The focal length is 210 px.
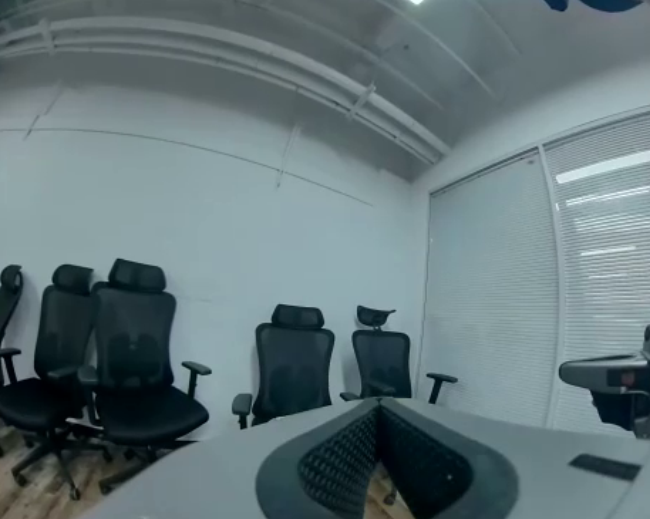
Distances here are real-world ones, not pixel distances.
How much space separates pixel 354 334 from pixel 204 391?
1098mm

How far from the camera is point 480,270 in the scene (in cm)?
127.6

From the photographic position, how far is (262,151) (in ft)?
5.523

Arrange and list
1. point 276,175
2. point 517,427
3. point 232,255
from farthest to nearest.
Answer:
point 276,175, point 232,255, point 517,427

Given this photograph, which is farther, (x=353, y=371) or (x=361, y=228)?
(x=361, y=228)

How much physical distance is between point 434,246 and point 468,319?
727 millimetres

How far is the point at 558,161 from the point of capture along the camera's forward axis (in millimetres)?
844

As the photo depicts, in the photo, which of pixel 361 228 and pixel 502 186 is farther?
pixel 361 228

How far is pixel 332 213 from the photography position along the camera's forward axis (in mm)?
1812

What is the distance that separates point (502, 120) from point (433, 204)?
976 millimetres

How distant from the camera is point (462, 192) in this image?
157.0 cm

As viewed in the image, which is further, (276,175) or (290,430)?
(276,175)

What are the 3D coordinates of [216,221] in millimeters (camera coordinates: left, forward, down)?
(738, 1467, -271)

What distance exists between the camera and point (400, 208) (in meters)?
2.116

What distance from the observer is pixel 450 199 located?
1688mm

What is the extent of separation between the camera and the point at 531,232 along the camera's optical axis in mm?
976

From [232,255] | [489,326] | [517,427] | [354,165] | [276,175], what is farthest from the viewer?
[354,165]

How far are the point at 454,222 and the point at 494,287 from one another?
2.227 ft

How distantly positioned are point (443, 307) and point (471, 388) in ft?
2.178

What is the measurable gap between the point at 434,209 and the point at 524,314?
1.238 metres

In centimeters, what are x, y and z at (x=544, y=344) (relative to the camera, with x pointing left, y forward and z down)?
(-118.8, 73.8, 43.8)

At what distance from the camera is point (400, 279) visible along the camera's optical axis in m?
1.952

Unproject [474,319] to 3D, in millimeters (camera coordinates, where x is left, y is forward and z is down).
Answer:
(-1026, 1219, 397)
